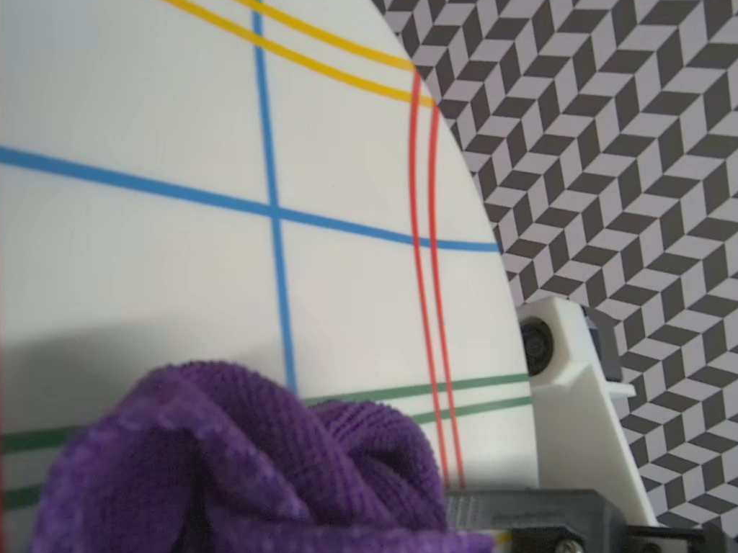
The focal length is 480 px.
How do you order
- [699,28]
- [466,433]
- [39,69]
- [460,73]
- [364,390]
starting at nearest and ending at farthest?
1. [39,69]
2. [364,390]
3. [466,433]
4. [699,28]
5. [460,73]

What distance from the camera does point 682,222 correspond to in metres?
0.48

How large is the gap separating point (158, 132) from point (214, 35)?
2.5 centimetres

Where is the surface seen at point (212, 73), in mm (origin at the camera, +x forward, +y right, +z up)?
(99, -33, 39)

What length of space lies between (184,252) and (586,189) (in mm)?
484

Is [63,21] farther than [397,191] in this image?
No

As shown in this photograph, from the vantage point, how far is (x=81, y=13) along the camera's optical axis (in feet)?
0.27

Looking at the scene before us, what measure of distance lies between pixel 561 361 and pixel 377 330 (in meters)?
0.09

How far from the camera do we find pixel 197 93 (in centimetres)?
9.6

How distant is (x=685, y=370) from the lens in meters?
0.51

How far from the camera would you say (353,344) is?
0.12m

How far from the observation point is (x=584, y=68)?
47.6 centimetres

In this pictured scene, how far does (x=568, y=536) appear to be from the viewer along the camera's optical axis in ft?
0.45

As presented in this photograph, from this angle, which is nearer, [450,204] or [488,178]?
[450,204]

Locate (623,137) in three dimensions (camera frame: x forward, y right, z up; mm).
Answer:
(480, 222, 115)

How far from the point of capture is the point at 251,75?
106 mm

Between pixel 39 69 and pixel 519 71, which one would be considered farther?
pixel 519 71

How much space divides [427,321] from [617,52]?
1.394 ft

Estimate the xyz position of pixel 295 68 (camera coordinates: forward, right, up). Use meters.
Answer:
(0.115, -0.018, 0.045)

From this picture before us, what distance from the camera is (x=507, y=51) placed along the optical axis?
49.5 centimetres

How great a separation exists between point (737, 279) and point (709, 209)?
0.210 ft

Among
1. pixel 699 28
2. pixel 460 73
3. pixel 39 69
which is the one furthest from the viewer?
pixel 460 73

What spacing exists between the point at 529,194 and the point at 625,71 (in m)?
0.12
